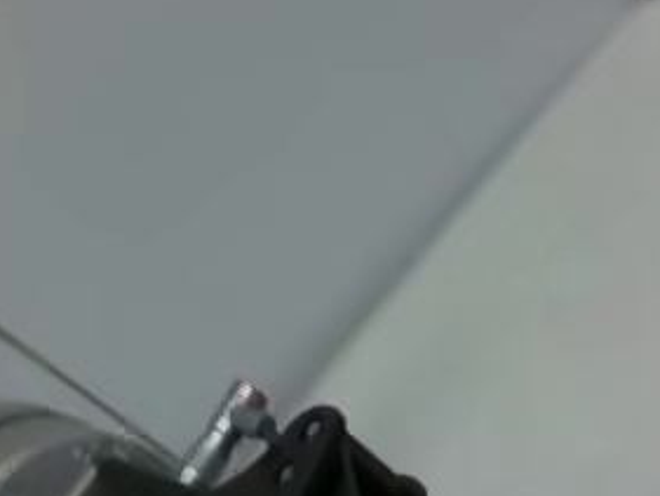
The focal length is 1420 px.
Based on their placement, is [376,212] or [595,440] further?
[376,212]

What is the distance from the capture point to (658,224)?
2.333 feet

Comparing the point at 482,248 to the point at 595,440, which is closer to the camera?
the point at 595,440

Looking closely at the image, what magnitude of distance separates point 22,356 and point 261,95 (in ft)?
0.679

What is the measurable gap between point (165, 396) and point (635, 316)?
31.0 centimetres

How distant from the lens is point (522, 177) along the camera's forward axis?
84.6 centimetres

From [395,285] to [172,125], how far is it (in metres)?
0.176

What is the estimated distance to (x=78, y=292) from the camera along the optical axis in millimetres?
825

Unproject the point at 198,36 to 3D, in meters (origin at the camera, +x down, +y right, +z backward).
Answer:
(-0.121, -0.075, -0.814)

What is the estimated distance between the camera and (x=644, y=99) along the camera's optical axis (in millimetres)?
802

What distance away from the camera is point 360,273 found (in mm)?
881

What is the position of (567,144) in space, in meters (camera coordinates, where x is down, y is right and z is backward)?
(-0.060, 0.138, -0.834)

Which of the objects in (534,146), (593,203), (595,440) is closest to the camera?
(595,440)

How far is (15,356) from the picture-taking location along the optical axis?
2.695 ft

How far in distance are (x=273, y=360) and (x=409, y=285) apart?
9.7cm

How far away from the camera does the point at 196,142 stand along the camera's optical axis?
827mm

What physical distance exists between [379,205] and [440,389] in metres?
0.158

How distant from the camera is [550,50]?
0.889 meters

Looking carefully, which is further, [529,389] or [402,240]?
[402,240]

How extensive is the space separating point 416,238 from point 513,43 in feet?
0.439

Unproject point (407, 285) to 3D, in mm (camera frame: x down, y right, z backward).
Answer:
(23, 47, -859)

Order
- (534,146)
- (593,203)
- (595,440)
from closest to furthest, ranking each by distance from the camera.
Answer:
(595,440) < (593,203) < (534,146)

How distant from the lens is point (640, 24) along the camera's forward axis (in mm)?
865
